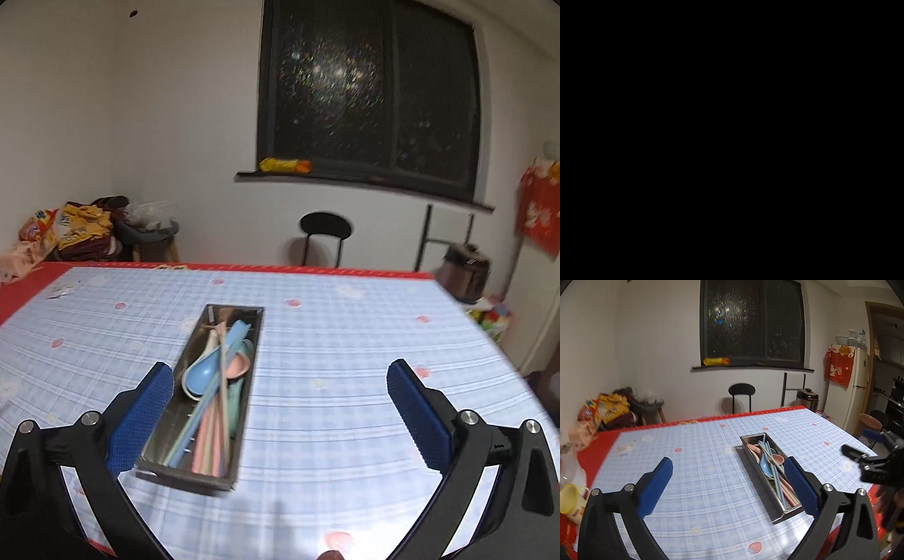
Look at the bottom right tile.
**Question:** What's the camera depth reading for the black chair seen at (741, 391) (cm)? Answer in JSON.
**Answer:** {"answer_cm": 124.3}

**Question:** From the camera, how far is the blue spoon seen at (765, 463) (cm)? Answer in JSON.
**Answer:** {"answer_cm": 35.9}

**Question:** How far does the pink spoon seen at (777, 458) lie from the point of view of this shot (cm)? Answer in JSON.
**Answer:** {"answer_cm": 36.1}

